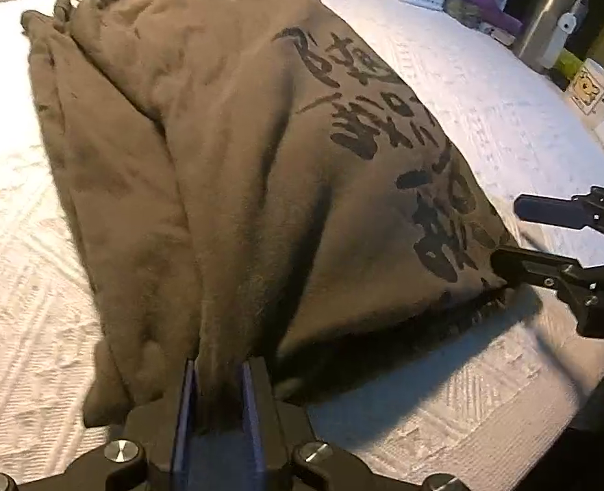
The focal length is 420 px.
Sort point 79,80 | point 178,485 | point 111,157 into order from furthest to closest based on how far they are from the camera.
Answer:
point 79,80 → point 111,157 → point 178,485

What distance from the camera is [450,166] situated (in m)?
0.25

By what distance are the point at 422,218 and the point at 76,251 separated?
6.44 inches

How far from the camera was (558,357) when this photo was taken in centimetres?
22.8

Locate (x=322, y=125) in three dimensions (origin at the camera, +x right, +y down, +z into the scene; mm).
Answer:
(11, -59, 203)

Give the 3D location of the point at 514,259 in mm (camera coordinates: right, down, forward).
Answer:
(120, 7, 214)

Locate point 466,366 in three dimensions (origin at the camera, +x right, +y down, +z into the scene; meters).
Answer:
(0.085, 0.059, 0.196)

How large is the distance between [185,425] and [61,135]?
169mm

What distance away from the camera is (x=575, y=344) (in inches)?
9.55

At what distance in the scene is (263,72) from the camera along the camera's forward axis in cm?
21.6

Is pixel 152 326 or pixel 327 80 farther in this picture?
pixel 327 80

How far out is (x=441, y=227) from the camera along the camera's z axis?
21.7 centimetres

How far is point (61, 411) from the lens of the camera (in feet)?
0.39

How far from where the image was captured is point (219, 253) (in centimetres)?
13.6

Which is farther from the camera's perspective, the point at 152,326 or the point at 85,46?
the point at 85,46

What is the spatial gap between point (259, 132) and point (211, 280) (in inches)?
3.06

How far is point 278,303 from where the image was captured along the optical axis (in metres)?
0.14

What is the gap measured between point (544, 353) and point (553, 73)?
0.59 metres

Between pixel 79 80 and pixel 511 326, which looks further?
pixel 511 326

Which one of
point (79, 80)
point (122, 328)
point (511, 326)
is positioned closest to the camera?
point (122, 328)

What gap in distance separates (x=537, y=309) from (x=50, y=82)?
334 mm

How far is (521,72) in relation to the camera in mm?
528

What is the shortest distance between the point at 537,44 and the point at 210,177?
625 millimetres
